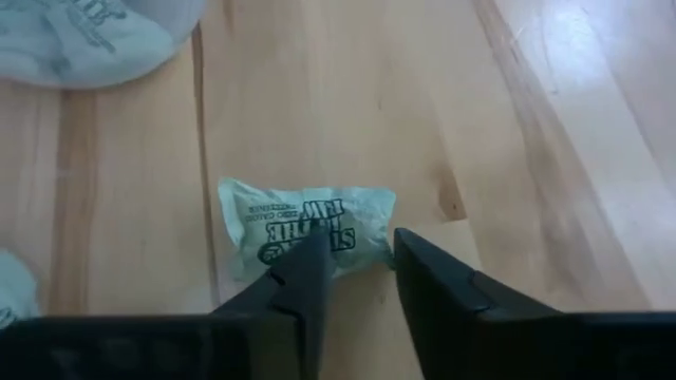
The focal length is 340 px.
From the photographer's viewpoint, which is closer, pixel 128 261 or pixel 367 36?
pixel 128 261

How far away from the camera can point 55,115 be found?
0.367 feet

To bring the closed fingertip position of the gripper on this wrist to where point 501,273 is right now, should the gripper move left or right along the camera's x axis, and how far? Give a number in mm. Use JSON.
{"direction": "right", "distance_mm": 45}

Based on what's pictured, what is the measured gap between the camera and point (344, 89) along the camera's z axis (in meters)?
0.129

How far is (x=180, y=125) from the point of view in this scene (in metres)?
0.117

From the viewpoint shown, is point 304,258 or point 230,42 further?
point 230,42

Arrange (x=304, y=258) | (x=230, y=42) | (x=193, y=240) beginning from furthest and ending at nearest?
(x=230, y=42) > (x=193, y=240) > (x=304, y=258)

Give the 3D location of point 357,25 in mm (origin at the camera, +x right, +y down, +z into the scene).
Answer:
(9, -66, 139)

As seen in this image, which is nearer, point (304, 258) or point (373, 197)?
point (304, 258)

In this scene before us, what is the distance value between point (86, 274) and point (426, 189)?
0.359 feet

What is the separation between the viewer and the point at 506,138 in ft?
0.435

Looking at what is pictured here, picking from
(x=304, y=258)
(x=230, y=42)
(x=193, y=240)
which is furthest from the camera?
(x=230, y=42)

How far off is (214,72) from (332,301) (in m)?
0.090

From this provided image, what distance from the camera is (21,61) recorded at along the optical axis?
0.351 feet

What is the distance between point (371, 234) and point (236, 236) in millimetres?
42

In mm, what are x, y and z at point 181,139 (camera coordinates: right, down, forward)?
(-52, -16, 115)

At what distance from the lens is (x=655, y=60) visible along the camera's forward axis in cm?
15.6

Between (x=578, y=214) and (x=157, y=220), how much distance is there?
0.147 m

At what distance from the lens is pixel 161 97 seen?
4.67 inches

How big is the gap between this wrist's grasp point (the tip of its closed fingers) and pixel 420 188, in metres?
0.029

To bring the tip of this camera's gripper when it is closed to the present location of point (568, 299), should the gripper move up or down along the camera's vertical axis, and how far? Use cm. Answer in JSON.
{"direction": "down", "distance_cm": 1.9}

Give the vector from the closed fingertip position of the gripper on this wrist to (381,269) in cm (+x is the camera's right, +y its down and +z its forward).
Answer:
(0.4, 0.8, 0.2)

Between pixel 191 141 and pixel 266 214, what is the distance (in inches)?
1.46

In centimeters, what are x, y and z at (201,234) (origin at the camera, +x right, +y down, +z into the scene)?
(-4.2, 1.4, 10.7)

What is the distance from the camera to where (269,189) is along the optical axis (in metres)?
0.114

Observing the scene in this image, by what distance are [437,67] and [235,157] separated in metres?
0.087

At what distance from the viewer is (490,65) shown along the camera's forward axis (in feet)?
0.467
